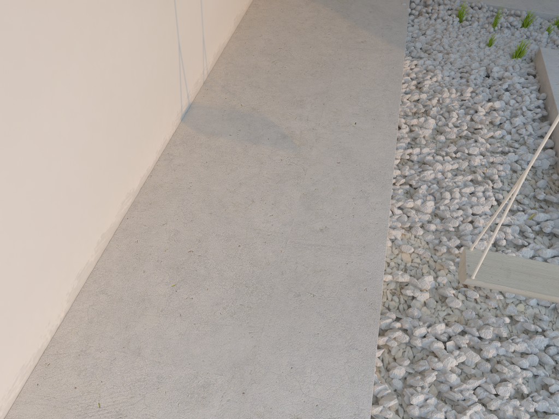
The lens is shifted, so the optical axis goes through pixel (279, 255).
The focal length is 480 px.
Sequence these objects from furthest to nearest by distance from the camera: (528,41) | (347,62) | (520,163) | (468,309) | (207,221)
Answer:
1. (528,41)
2. (347,62)
3. (520,163)
4. (207,221)
5. (468,309)

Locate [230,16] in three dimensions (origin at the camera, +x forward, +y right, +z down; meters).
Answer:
(2.90, -0.30, -1.43)

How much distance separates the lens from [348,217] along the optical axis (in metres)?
2.07

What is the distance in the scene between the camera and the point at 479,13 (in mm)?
3379

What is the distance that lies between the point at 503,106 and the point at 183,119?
1788 millimetres

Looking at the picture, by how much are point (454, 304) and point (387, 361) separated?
0.37m

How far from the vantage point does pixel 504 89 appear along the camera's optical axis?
113 inches

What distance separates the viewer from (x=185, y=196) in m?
2.09

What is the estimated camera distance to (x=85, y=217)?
1678mm

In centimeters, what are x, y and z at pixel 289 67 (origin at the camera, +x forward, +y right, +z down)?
(282, 6, -109)

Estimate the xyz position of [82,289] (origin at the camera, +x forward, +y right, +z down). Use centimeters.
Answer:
(175, -71, 12)

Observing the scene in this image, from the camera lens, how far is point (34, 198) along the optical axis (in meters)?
1.37

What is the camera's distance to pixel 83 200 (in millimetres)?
1636

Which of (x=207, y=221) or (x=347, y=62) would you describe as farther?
(x=347, y=62)

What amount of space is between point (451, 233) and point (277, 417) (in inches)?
45.6

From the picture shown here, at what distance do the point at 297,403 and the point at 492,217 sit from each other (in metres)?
0.81

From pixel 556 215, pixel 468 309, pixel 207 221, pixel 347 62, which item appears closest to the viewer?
pixel 468 309

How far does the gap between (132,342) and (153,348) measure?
0.25 feet

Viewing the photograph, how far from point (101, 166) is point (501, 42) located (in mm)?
2835

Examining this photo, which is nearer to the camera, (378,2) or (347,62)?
(347,62)

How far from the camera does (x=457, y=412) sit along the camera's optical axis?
1595mm

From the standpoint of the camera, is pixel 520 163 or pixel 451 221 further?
pixel 520 163

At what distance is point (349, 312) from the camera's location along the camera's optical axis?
1.76 metres
